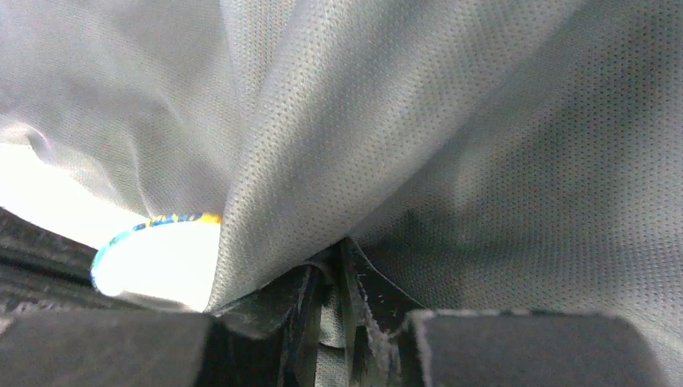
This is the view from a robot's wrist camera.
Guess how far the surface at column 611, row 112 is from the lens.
about 4.1 inches
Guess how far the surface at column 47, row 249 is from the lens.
about 3.3 inches
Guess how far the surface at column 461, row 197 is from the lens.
about 4.6 inches
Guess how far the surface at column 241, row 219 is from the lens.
about 3.4 inches
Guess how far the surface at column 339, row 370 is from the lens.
about 5.4 inches
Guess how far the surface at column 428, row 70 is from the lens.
about 3.4 inches
